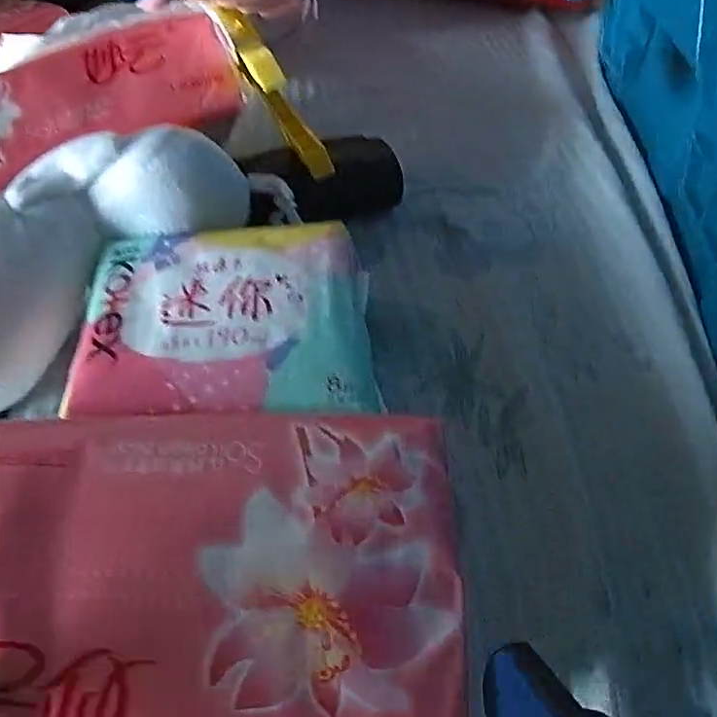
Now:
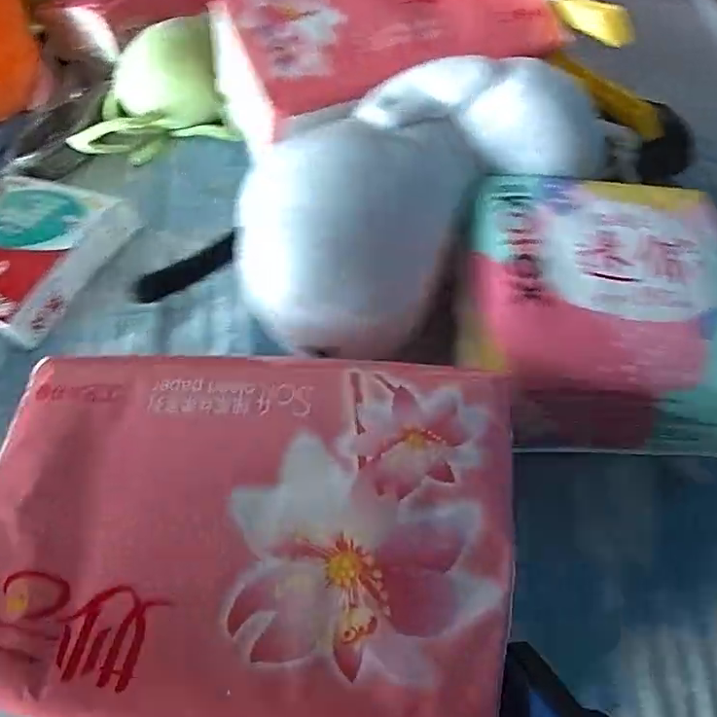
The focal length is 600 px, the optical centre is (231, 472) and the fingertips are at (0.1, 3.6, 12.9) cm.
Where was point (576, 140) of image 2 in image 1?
[188, 200]
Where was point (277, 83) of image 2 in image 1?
out of view
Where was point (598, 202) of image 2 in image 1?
[203, 253]
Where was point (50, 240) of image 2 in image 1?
out of view
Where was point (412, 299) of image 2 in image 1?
[27, 356]
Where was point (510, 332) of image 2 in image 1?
[75, 380]
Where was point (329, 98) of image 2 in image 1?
out of view
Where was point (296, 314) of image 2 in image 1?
out of view
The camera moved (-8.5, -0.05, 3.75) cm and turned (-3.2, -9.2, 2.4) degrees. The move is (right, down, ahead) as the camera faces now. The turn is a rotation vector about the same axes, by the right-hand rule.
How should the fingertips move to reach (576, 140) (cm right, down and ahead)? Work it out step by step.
In image 1: (188, 200)
Lens distortion: too large to triangulate
Depth ≈ 12.7 cm
Right of the camera ≈ 9.6 cm
Down from the camera ≈ -9.2 cm
From the fingertips = (right, down, depth) − fingertips = (9.6, -9.2, 12.7) − (0.1, 3.6, 12.9) = (9.5, -12.8, -0.2) cm
Would the fingertips close on that exact spot? no
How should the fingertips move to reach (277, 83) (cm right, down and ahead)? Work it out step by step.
In image 1: out of view, so can't triangulate
Depth ≈ 14.8 cm
Right of the camera ≈ 1.4 cm
Down from the camera ≈ -11.4 cm
From the fingertips = (right, down, depth) − fingertips = (1.4, -11.4, 14.8) − (0.1, 3.6, 12.9) = (1.3, -15.0, 1.9) cm
Would the fingertips close on that exact spot? no
